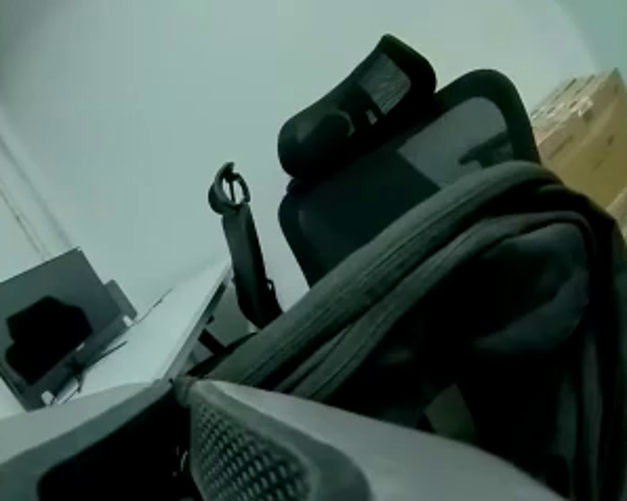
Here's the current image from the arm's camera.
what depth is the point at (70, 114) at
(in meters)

1.338 m

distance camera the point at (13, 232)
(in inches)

42.6 in

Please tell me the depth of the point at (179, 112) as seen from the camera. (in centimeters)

145.7 cm

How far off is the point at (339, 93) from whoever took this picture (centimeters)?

69.1 cm

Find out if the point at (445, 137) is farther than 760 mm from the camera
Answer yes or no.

no

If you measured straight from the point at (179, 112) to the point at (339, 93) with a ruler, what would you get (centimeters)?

112.5 cm

